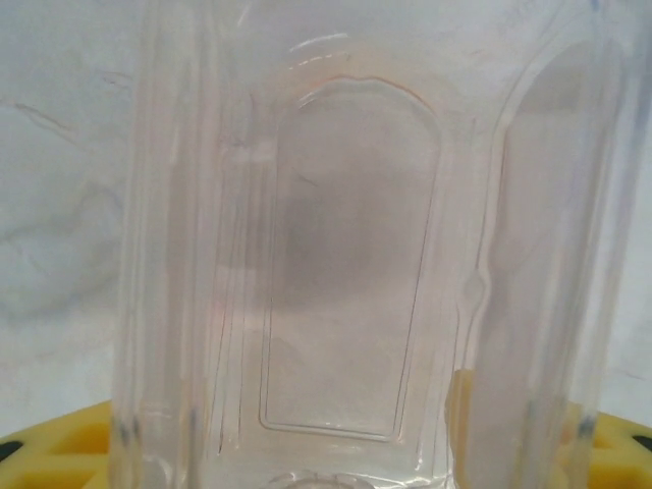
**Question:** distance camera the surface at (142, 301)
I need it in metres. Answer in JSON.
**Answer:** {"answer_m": 0.13}

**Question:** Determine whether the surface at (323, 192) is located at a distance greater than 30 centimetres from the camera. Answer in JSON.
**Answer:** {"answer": false}

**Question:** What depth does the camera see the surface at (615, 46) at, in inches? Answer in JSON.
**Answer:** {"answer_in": 5}

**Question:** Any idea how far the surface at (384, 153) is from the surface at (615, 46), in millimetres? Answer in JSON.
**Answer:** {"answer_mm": 92}

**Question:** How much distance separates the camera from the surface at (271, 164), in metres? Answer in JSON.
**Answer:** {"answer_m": 0.13}

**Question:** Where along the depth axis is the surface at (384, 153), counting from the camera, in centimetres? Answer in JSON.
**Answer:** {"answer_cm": 13}

